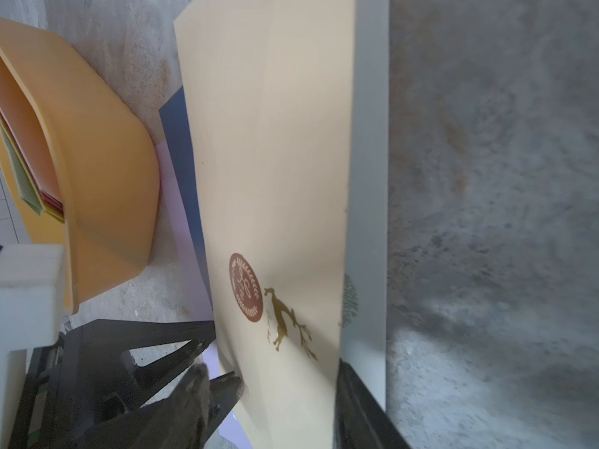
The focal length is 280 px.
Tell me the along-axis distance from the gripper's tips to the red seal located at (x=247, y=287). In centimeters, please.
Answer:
5.3 cm
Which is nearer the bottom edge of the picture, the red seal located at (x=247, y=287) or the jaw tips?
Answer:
The jaw tips
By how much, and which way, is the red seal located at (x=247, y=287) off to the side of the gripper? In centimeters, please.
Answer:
Left 1.2 cm
